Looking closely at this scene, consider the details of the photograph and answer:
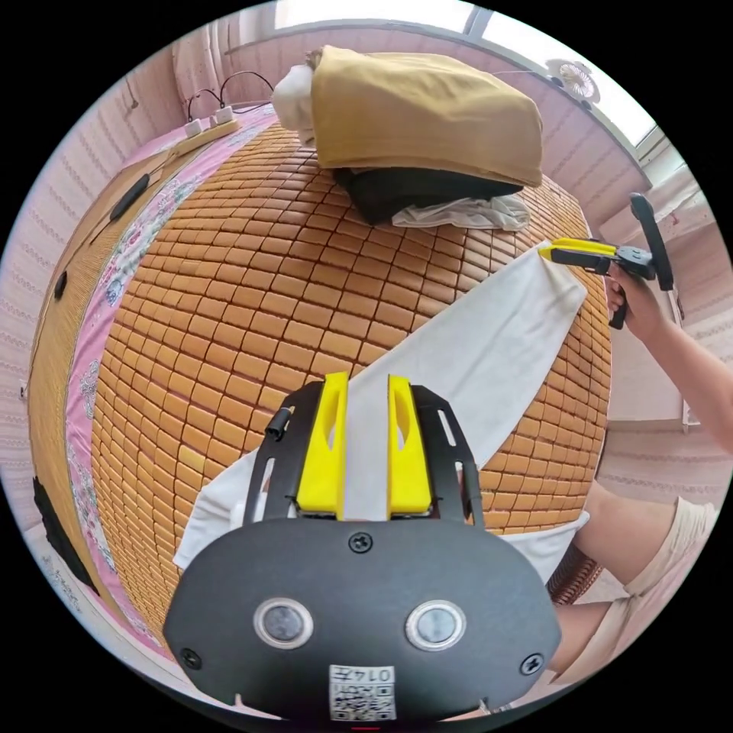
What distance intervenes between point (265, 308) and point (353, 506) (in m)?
0.230

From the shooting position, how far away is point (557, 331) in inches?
9.65

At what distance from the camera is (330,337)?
0.714 ft

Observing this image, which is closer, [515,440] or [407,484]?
[407,484]

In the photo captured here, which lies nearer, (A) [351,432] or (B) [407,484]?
(B) [407,484]

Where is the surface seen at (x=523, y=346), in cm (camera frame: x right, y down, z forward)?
(19.8, -3.6, 23.5)

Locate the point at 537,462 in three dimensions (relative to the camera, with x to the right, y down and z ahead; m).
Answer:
(0.222, 0.117, 0.218)

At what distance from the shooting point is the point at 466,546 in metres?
0.042

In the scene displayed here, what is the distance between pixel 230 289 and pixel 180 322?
80 millimetres

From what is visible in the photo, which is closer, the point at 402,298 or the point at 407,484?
the point at 407,484

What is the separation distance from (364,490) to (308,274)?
241 millimetres

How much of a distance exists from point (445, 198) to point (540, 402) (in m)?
0.308

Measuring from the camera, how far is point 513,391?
0.741 ft

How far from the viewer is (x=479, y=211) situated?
0.841 ft

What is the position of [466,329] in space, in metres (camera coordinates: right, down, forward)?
(0.112, -0.051, 0.230)

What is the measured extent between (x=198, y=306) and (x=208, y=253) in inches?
3.21

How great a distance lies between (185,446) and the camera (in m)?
0.187

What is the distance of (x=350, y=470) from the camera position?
20.2cm

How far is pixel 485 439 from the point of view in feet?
0.706

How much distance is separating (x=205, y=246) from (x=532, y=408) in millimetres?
493

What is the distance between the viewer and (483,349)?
229mm
